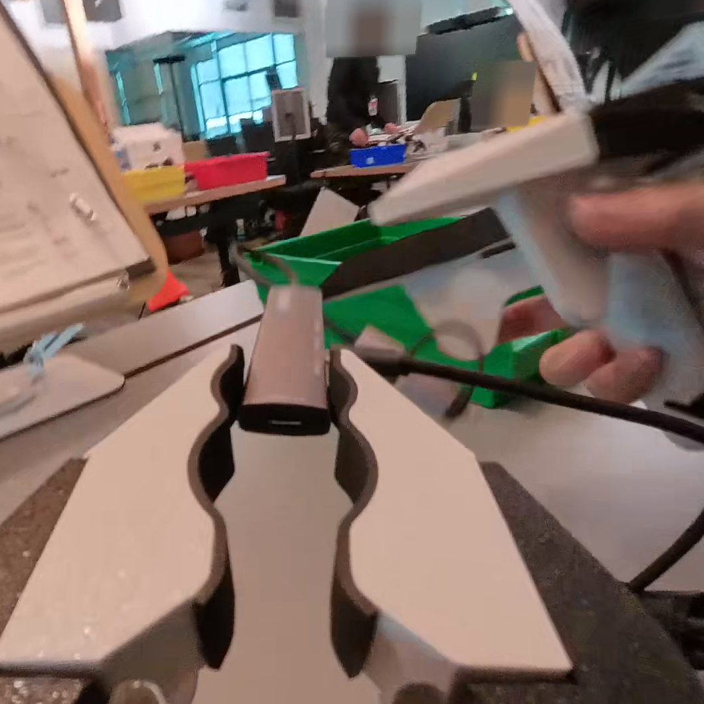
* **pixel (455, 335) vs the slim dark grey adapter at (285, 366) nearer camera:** slim dark grey adapter at (285, 366)
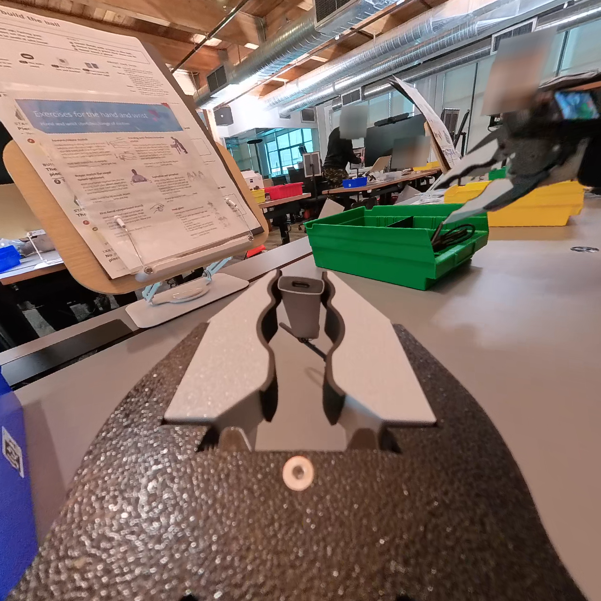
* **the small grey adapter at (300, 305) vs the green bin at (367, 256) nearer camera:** small grey adapter
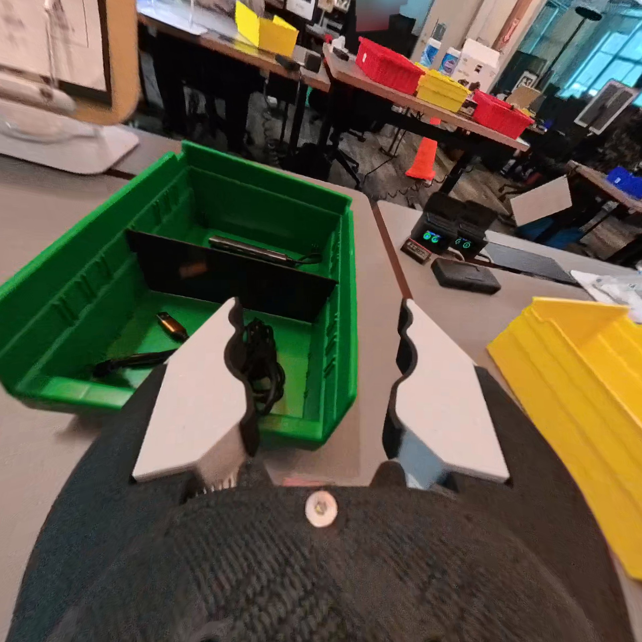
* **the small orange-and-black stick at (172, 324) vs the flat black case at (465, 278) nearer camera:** small orange-and-black stick
